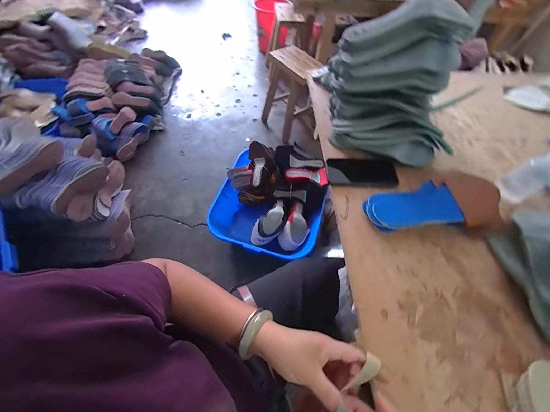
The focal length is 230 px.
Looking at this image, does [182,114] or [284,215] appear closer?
[284,215]

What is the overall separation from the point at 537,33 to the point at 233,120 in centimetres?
198.3

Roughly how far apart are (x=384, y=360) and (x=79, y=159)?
1.089 metres

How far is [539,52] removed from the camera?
1.513 meters

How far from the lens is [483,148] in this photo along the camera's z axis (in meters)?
0.625

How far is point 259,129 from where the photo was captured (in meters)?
1.709

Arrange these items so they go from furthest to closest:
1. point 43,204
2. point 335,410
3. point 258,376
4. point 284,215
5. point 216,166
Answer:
point 216,166
point 284,215
point 43,204
point 258,376
point 335,410

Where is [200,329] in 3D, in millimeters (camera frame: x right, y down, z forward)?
(-112, 186, 349)

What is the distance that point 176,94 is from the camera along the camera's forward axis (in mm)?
1858

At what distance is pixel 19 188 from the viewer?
0.779m

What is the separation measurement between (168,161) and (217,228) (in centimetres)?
61.7

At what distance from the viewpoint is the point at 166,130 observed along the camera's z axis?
5.318 ft

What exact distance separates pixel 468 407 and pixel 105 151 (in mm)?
1771

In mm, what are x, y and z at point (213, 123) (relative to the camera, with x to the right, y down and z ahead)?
(-450, -607, 1698)

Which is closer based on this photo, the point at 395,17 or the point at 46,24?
the point at 395,17

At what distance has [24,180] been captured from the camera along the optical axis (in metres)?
0.777

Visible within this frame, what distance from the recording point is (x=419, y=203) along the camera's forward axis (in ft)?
1.549

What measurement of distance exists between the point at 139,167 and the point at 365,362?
1516 mm

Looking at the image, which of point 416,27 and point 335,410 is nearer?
point 335,410

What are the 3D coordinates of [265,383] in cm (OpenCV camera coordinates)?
(-1.7, 30.9, 40.3)

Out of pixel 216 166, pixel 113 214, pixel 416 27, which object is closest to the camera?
pixel 416 27

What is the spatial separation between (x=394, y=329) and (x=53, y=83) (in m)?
2.506

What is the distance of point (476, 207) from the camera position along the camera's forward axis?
1.471 ft
